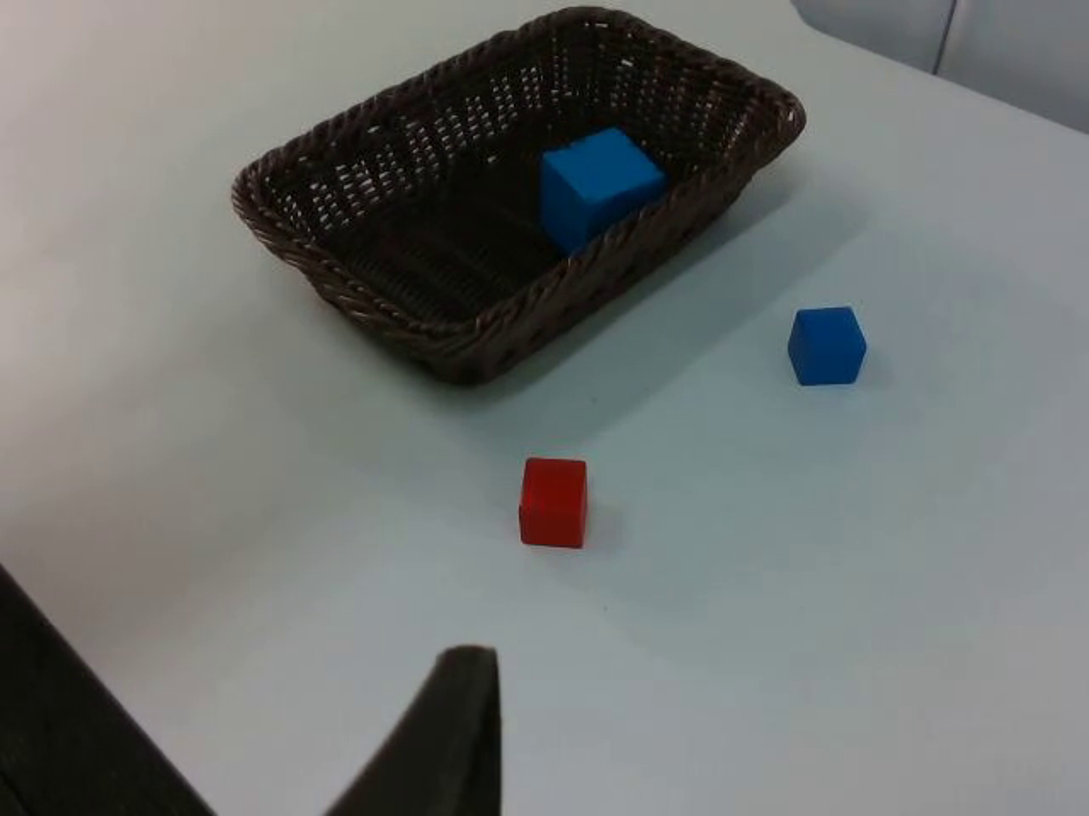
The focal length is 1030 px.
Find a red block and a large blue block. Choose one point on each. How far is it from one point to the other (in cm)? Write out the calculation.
Red block: at (553, 502), depth ≈ 46.1 cm
Large blue block: at (599, 187), depth ≈ 55.5 cm
Offset across the image ≈ 16.5 cm
Depth offset = 55.5 − 46.1 = 9.4 cm
Total distance = √(offset across the image² + depth offset²) = √(16.5² + 9.4²) = 19.0 cm
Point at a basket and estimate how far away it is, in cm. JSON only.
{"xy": [342, 274], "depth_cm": 50.9}
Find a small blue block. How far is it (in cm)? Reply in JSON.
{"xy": [829, 345], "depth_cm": 52.8}
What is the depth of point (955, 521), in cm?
48.7
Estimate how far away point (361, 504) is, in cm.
49.8
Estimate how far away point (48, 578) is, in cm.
47.2
